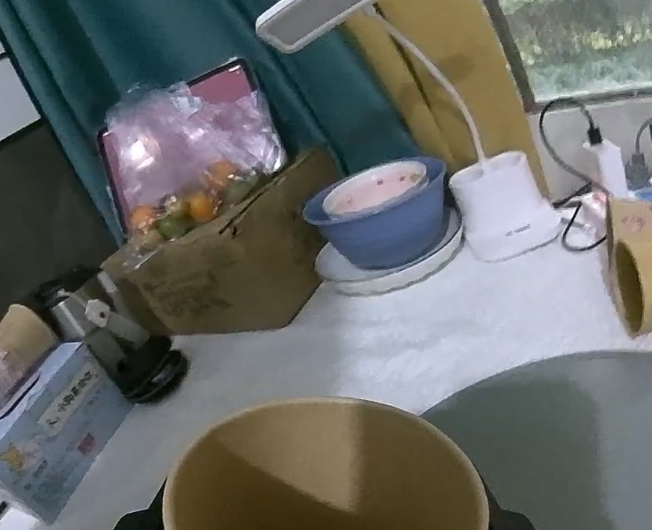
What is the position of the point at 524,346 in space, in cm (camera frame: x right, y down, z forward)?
(14.9, 5.7, 31.9)

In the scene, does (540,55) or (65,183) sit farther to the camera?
(540,55)

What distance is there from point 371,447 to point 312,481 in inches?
0.83

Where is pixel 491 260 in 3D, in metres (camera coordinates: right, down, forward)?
(0.164, -0.008, 0.440)

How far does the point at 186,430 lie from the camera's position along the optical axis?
1.316 feet

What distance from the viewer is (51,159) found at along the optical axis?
55.4cm

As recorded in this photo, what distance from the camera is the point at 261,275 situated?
46.8 centimetres

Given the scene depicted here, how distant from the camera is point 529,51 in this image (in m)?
1.573

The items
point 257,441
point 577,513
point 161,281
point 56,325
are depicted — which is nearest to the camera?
point 257,441

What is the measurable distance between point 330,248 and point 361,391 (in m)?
0.238

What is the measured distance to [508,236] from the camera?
446mm

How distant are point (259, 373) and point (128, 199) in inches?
11.94

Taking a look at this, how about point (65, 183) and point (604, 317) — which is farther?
point (65, 183)

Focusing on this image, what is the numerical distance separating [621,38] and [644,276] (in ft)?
5.454

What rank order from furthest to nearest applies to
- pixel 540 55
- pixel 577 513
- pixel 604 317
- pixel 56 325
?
pixel 540 55, pixel 56 325, pixel 604 317, pixel 577 513

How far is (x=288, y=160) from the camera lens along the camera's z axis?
60.0 cm

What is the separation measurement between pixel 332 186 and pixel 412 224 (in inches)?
5.59

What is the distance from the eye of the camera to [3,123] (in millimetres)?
496

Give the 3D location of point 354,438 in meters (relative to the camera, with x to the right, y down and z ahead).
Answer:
(0.008, 0.045, 0.115)

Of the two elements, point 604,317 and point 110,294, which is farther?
point 110,294

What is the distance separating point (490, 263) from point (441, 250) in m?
0.051

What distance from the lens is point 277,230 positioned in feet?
1.637

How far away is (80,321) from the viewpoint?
0.461 meters
